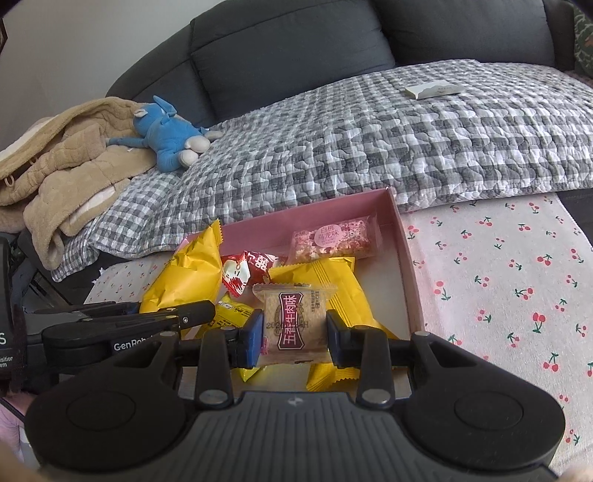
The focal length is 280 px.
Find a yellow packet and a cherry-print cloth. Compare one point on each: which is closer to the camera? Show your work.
Yellow packet: pixel (192, 277), depth: about 21.2 cm
Cherry-print cloth: pixel (505, 273), depth: about 18.3 cm
Depths: 18.3 < 21.2
Closer to the camera: cherry-print cloth
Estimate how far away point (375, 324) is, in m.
0.170
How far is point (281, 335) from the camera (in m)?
0.124
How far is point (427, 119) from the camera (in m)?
0.272
